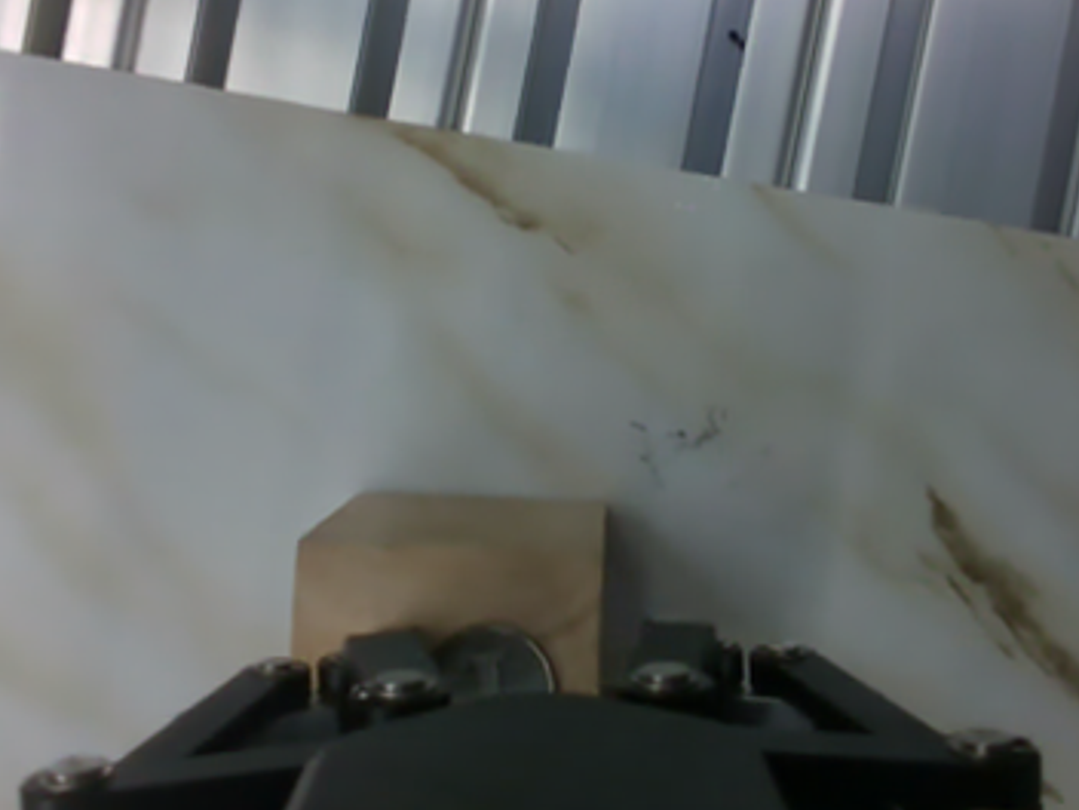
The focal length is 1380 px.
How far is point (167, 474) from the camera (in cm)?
32.8
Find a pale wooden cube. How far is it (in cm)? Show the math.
Position in the image: (436, 566)
Edge pixels: (295, 579), (601, 597)
Size in the image = √((601 - 295)² + (597 - 579)²) = 307 px
Real size ≈ 5.8 cm
Depth = focal length × real size / size in the image = 1380 × 5.8 / 307 = 26.1 cm
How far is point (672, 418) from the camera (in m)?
0.319
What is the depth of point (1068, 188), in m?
0.316
